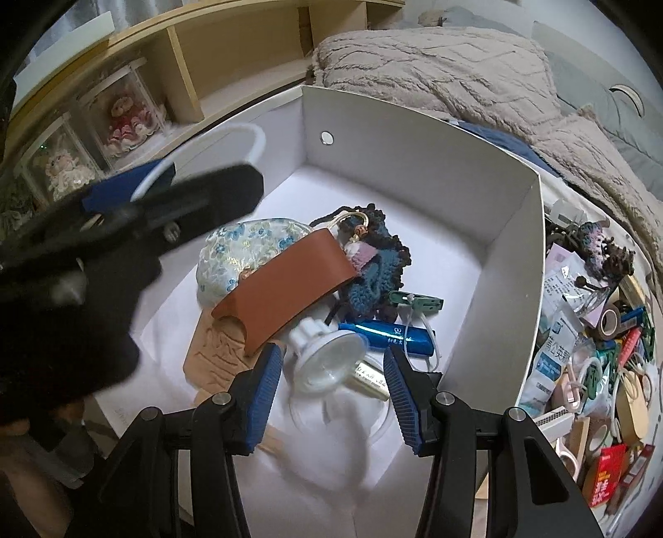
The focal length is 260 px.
Prompt: Point to a brown leather case.
Response: [286, 285]

Prompt: Find a white box and give the pixel.
Response: [419, 137]

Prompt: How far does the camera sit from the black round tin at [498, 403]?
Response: Can't see any black round tin

Prompt: Locate a floral pouch with one point.
Response: [232, 248]

